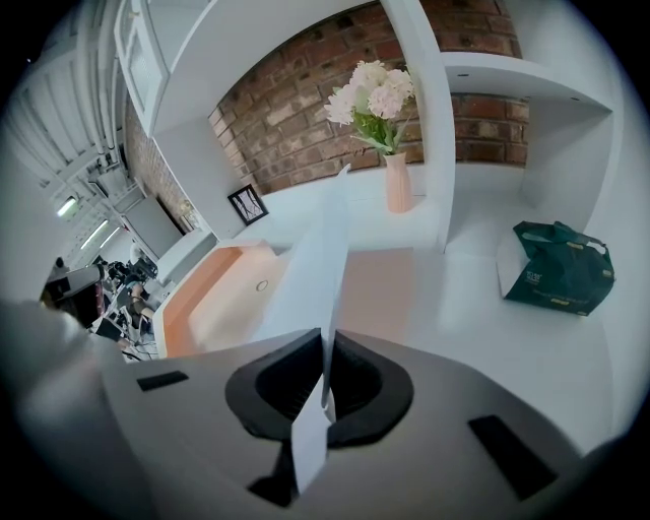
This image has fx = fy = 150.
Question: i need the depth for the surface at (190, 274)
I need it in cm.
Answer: 33.6 cm

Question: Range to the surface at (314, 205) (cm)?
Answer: 52.6 cm

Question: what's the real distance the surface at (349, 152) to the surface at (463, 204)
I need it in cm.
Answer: 35.4 cm

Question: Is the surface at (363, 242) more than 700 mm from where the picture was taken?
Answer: No

